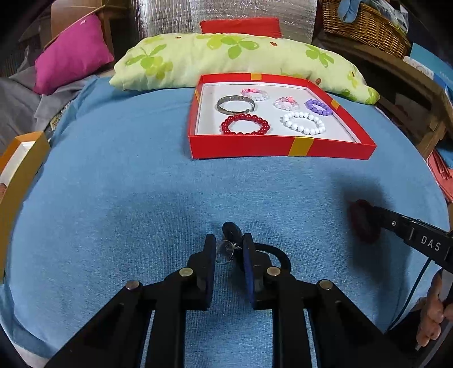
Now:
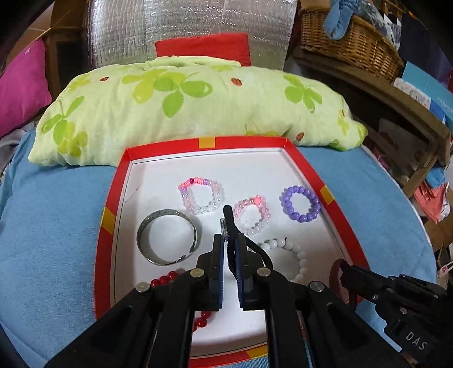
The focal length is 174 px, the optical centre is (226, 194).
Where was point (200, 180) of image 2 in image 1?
[254, 90]
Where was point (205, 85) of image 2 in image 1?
[255, 43]
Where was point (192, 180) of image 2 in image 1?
[249, 89]
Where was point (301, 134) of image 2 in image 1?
[319, 79]
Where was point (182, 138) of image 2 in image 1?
[239, 72]
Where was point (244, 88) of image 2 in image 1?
[278, 47]
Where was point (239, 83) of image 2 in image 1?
[275, 45]
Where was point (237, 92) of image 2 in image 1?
[274, 49]
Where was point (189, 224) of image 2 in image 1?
[250, 101]
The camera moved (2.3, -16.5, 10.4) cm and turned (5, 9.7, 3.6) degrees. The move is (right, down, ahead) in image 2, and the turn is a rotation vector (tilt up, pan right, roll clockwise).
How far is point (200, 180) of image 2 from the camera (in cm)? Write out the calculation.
Match in image 1: (254, 90)
Lens distortion: too large to triangulate
Depth: about 21.9 cm
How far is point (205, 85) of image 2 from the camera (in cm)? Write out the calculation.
Match in image 1: (255, 43)
Lens distortion: too large to triangulate
Depth: about 21.6 cm
